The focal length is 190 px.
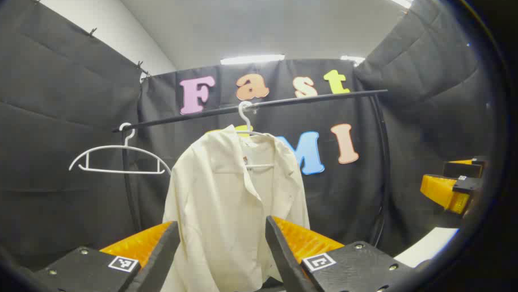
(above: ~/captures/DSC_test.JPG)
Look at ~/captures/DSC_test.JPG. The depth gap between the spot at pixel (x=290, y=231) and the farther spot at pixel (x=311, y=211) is 88.7 cm.
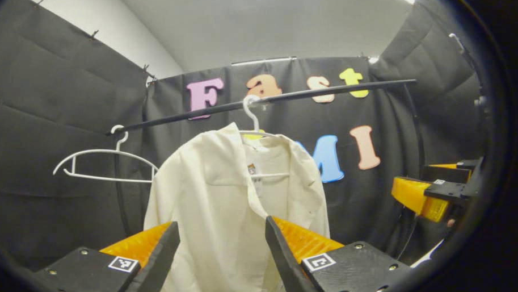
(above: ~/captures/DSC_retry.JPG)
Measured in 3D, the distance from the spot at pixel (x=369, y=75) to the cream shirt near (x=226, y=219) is 131.1 cm.
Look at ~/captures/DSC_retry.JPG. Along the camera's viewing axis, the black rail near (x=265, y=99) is 41.9 cm out.
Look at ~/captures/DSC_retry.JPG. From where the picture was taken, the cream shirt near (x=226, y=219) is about 31.1 cm away.
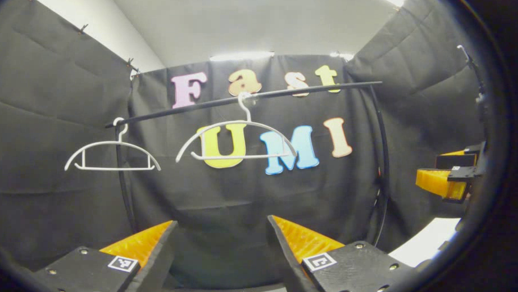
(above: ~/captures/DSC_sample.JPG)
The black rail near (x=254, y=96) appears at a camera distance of 51.0 cm.
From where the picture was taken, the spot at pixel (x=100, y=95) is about 81.1 cm away.
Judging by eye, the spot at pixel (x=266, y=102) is 122.1 cm from the camera.
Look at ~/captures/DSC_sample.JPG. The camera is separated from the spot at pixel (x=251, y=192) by 105.3 cm.
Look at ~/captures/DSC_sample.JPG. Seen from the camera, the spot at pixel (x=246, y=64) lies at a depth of 131.6 cm.
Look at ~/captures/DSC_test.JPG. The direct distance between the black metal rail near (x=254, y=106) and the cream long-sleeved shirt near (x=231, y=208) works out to 33.3 cm.
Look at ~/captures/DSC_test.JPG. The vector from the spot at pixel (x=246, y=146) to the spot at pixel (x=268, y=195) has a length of 17.8 cm.
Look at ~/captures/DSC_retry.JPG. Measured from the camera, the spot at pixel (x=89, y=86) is 66.5 cm away.
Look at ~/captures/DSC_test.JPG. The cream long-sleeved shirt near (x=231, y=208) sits 42.7 cm from the camera.
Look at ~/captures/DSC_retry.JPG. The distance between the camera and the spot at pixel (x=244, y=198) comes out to 31.9 cm.
